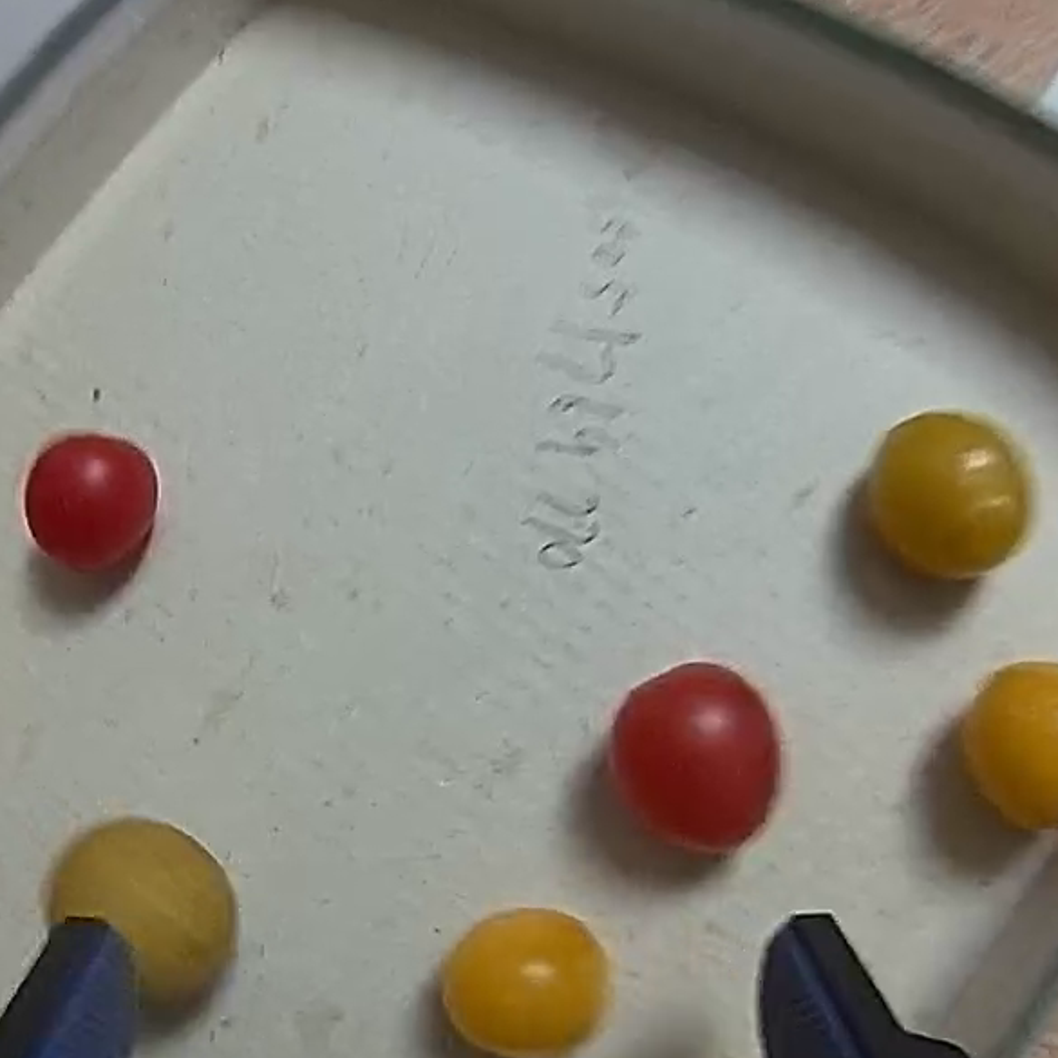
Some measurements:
Once the picture is given a quarter turn to the left, is the yellow tomato seen at [525, 988] positioned lower or higher than the smooth red tomato seen at [697, 753]? Answer: lower
If you spun the picture half a turn, which of the yellow tomato seen at [525, 988] or the smooth red tomato seen at [697, 753] would sit lower in the frame? Answer: the smooth red tomato
In a left-right mirrored copy of this photo, which side shows the smooth red tomato seen at [697, 753], right or left? Answer: left
